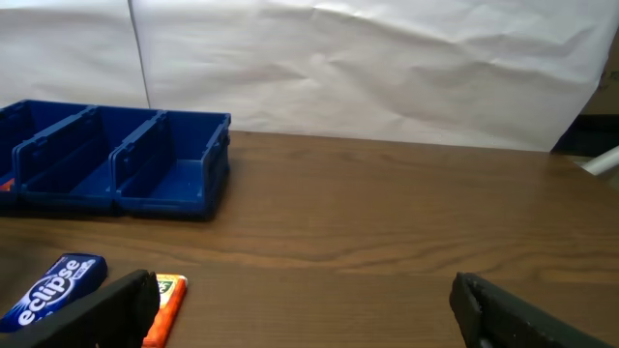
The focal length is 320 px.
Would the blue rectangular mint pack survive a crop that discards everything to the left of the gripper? no
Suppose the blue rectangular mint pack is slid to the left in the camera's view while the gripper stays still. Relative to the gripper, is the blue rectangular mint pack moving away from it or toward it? away from it
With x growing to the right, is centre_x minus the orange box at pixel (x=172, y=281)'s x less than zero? no
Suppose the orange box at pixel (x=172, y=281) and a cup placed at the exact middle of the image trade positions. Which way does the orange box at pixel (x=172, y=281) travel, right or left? right
